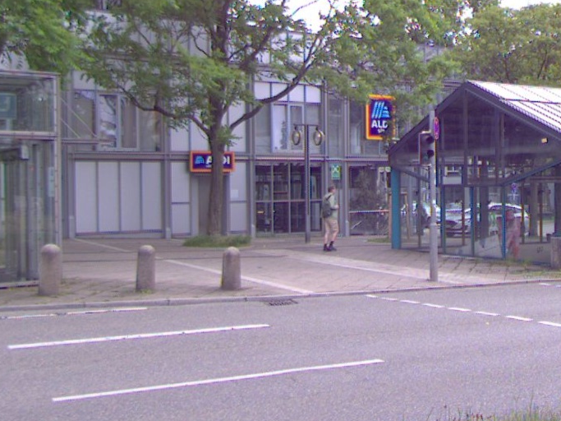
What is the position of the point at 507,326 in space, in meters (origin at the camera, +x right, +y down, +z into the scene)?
(2.68, 1.34, 9.34)

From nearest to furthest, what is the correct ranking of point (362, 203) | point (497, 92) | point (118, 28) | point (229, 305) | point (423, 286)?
point (229, 305), point (423, 286), point (497, 92), point (118, 28), point (362, 203)

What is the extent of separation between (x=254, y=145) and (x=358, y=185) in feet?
27.2

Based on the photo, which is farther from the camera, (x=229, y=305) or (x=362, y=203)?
(x=362, y=203)

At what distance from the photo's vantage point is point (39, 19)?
52.3 feet

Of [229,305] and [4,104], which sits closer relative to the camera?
[229,305]

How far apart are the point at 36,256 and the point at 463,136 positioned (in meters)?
14.9

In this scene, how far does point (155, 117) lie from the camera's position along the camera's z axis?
3060 cm

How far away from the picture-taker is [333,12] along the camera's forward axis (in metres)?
23.1

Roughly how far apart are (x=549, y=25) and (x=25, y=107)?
2063 cm

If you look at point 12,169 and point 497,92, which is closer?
point 12,169

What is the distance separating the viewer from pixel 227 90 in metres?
26.3

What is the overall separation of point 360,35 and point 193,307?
1735 centimetres

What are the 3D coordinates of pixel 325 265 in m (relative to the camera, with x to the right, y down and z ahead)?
(1.03, 1.16, 17.97)

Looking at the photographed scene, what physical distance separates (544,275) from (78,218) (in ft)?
58.8

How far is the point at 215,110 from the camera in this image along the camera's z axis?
2618 cm

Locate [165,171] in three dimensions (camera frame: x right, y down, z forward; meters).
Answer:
(-4.09, -1.37, 30.54)

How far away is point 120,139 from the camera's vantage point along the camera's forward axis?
30111 mm

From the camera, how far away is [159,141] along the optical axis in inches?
1200

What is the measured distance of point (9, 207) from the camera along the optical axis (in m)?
15.5

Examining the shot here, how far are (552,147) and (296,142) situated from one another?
16001 mm

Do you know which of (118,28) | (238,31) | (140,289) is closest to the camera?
(140,289)

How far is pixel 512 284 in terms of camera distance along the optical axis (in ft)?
47.4
